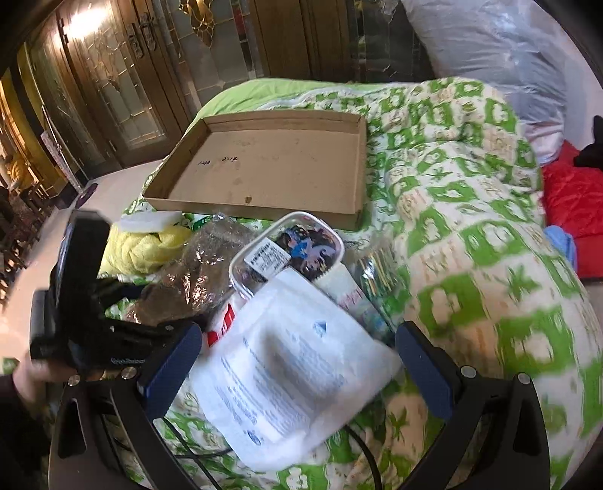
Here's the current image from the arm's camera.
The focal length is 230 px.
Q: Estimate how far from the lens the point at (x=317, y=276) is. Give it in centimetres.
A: Around 19 cm.
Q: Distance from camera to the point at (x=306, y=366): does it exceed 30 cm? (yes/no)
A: No.
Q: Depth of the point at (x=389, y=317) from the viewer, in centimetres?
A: Around 18 cm.
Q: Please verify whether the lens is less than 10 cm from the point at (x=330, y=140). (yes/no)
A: No.
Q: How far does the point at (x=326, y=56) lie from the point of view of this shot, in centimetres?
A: Around 75 cm.
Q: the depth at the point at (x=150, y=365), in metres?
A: Around 0.07 m.
